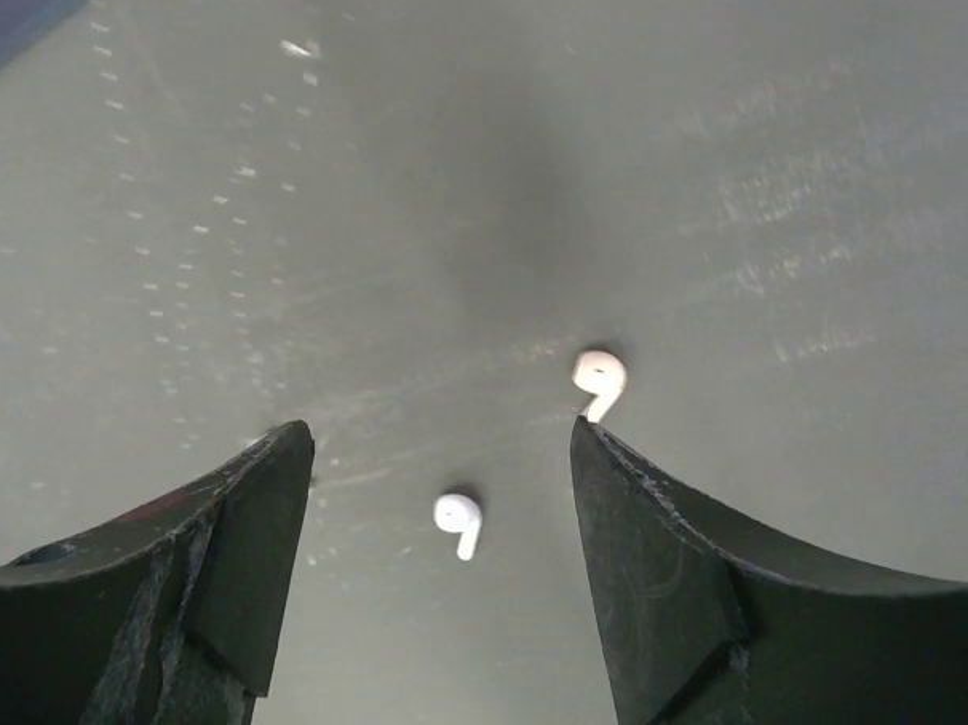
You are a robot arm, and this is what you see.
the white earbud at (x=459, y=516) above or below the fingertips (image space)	below
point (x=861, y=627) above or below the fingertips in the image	below
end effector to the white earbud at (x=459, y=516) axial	3 cm
